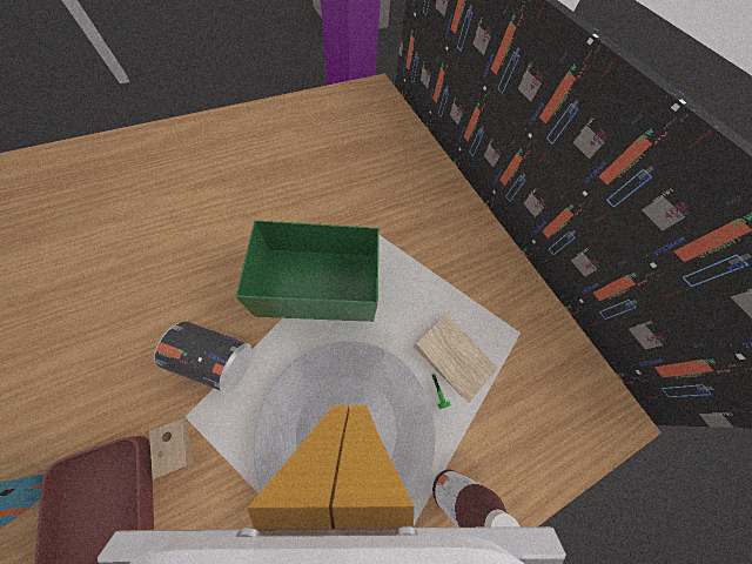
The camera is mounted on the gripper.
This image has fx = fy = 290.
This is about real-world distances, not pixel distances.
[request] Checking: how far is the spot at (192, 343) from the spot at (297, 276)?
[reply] approx. 20.0 cm
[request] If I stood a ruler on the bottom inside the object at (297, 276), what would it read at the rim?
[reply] approx. 9.1 cm
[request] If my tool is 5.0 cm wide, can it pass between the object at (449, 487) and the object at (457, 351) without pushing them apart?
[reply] yes
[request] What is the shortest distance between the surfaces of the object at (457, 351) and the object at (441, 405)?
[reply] approx. 0.8 cm
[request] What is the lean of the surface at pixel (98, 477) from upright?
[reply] approx. 90 deg
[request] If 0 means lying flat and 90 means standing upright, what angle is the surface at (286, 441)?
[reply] approx. 17 deg
